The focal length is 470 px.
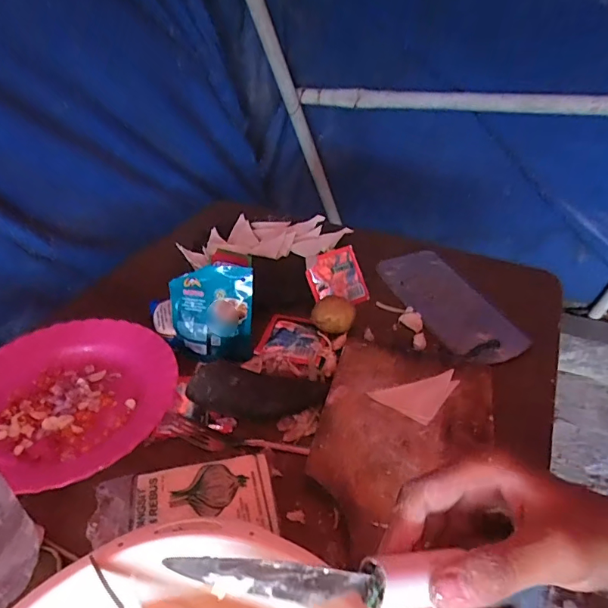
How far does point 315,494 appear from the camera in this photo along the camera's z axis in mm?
423

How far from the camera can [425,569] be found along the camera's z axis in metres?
0.209

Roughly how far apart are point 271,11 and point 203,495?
104.5 cm

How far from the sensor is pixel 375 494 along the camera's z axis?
0.403 meters

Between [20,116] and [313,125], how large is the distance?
0.738 meters

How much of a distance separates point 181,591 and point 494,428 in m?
0.324

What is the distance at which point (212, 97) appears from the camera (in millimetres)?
1118

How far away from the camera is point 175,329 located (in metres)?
0.537

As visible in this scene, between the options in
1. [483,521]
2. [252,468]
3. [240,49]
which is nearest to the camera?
[483,521]

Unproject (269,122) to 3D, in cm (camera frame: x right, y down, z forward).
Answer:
(-9.3, -49.3, 127.7)

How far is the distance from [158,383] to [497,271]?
20.07 inches

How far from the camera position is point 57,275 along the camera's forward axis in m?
0.876

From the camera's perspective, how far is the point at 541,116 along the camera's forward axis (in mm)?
1121

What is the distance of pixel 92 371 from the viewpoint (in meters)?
0.530

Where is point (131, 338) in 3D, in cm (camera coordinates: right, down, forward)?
(-20.0, 4.0, 54.8)

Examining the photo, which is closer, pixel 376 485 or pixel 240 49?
pixel 376 485

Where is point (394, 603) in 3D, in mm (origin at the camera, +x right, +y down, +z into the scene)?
(38, 127, 201)

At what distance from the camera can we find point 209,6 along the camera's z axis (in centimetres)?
101.3

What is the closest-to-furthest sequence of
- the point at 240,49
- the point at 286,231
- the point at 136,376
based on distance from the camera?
the point at 136,376
the point at 286,231
the point at 240,49

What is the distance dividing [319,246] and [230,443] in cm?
36.7

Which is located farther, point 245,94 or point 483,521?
point 245,94

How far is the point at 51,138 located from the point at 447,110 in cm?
92.1

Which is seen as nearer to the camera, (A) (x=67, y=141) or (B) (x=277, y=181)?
(A) (x=67, y=141)
